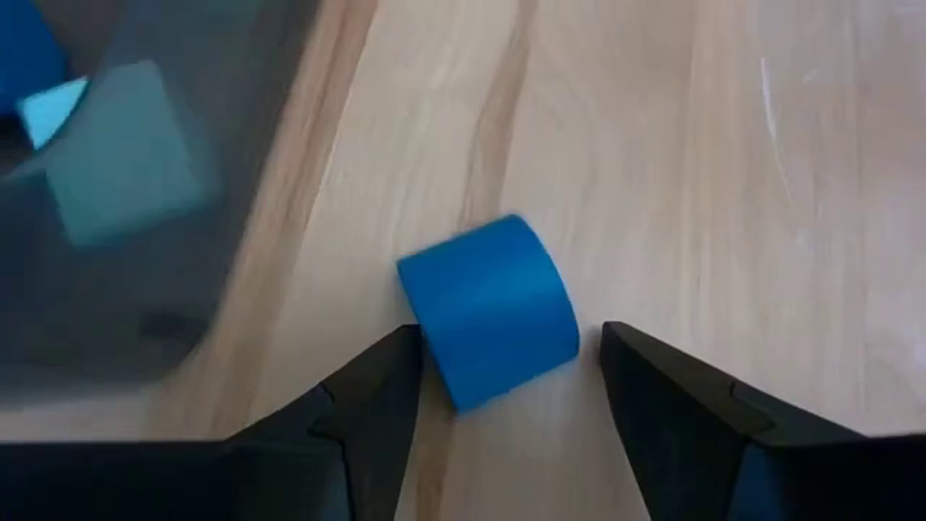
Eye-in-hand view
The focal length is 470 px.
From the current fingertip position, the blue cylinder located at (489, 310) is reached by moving 0.6 centimetres to the left, 1.3 centimetres up and 0.9 centimetres back.
